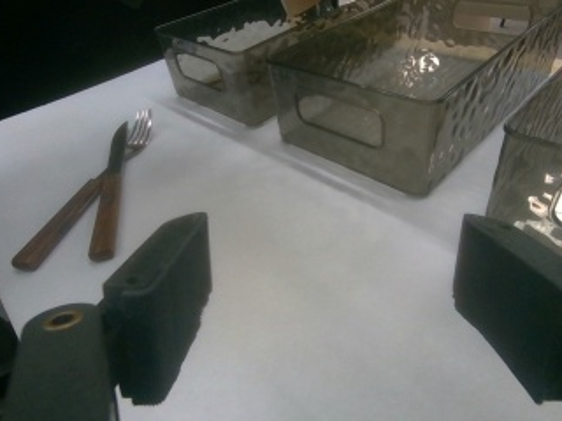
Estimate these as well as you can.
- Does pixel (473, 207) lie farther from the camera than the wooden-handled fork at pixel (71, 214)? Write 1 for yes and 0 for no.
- 0
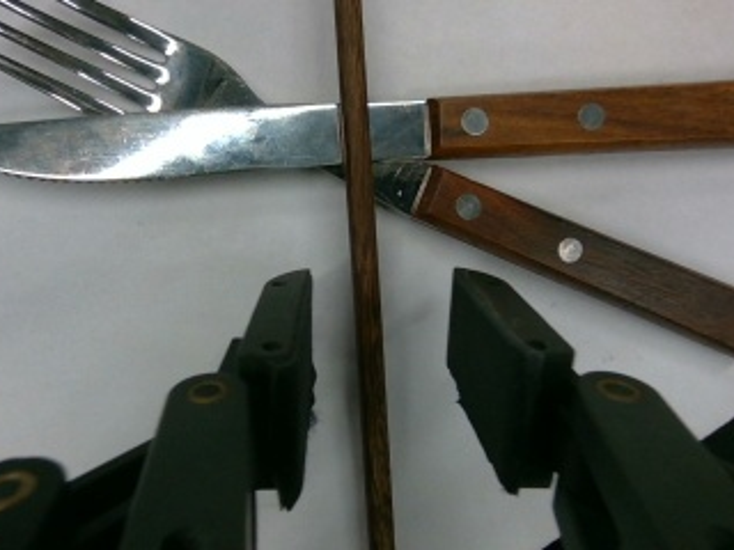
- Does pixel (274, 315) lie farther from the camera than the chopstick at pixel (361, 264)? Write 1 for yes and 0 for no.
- 0
